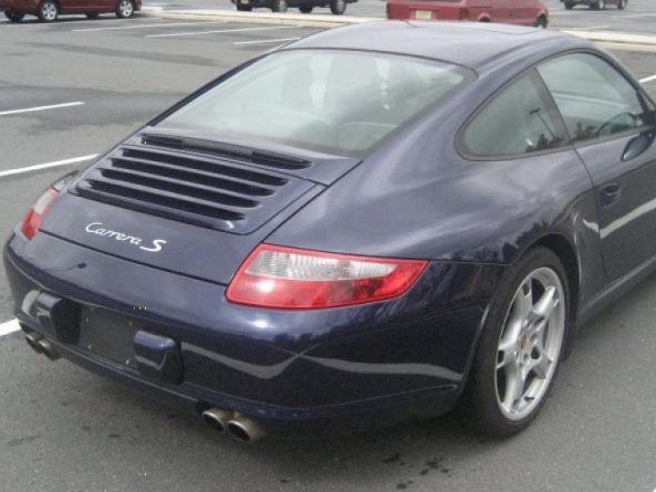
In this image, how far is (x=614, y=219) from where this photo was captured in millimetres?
3934

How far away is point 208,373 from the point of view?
2.87 meters

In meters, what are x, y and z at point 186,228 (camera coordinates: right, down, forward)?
(-0.46, -0.06, 3.07)

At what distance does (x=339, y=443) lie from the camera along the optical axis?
3.37 metres

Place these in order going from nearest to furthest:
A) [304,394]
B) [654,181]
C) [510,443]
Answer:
[304,394] → [510,443] → [654,181]

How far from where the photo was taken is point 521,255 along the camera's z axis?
3.23 m

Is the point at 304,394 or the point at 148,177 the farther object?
the point at 148,177

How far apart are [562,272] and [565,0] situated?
41.1m

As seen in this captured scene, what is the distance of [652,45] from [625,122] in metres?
15.7

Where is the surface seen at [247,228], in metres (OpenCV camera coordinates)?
(-0.26, -0.06, 2.99)

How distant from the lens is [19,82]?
1321 cm

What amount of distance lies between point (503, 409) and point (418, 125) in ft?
3.49

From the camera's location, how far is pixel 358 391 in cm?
286

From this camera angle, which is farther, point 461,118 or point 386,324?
point 461,118

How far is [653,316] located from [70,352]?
2.86m

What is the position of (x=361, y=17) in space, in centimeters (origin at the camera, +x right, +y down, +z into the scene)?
(103, -707, 2901)

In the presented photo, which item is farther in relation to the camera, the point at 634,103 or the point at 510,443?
the point at 634,103

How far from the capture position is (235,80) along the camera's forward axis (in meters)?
4.23

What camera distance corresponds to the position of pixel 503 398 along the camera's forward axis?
338cm

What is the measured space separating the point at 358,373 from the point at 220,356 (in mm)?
419

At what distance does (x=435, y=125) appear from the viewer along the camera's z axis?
3372 mm

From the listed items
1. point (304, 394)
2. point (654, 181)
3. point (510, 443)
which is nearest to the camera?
point (304, 394)

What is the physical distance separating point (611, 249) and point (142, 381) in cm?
205
